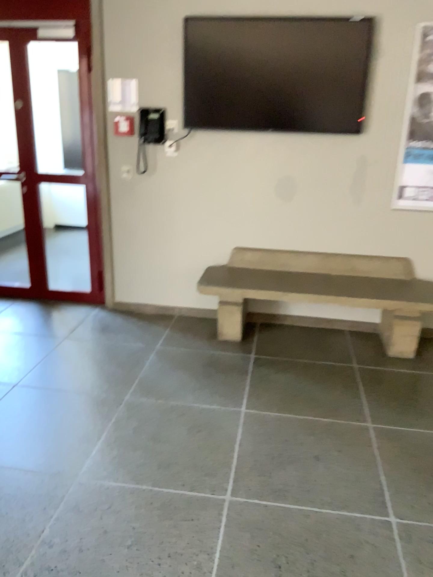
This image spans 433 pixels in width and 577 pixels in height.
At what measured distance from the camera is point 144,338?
3578 millimetres

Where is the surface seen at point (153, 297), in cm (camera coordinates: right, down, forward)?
(-52, 13, 405)

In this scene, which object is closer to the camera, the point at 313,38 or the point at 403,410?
the point at 403,410

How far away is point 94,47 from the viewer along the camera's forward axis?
11.6ft

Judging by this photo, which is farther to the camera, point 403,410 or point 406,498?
point 403,410

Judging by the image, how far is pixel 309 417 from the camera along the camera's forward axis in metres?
2.66

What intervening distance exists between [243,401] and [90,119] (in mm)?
2434

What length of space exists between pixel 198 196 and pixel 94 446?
2.06 m

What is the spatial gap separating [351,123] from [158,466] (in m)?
2.52

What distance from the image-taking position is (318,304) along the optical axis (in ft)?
11.0

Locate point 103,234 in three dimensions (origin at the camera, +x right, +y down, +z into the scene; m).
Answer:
(-0.92, -0.39, 3.97)

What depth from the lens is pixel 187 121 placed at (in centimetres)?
354

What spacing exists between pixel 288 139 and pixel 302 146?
110 millimetres

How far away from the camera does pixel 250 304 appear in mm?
3539

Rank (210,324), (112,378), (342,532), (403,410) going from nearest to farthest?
(342,532)
(403,410)
(112,378)
(210,324)

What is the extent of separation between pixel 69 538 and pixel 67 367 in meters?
1.40

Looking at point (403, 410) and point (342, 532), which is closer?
point (342, 532)

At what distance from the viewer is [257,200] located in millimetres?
3686

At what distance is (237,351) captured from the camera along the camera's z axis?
11.2 feet

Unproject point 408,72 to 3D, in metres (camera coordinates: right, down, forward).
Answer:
(1.29, -1.40, 3.23)

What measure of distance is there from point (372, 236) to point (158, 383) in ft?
6.26

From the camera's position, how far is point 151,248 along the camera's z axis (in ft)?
12.9

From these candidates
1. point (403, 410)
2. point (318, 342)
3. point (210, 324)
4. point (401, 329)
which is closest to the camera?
point (403, 410)
